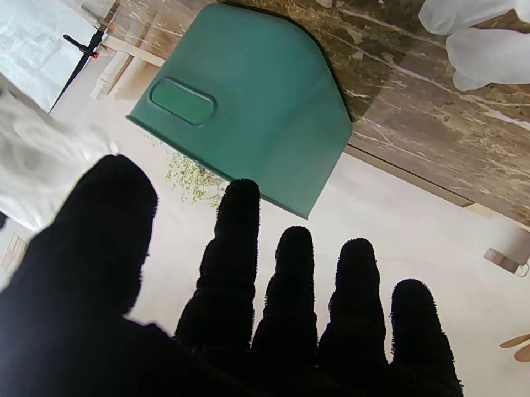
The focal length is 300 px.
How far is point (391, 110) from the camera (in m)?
0.313
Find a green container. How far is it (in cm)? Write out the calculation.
Location: (240, 103)
Edges: (214, 172), (299, 28)
Size in pixels = sqrt((299 - 214)^2 + (172 - 28)^2) = 167 px
Real size: about 14.2 cm
Depth = focal length * real size / size in pixels = 300 * 14.2 / 167 = 25.5 cm
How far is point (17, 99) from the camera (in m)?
0.180
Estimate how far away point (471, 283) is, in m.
0.483
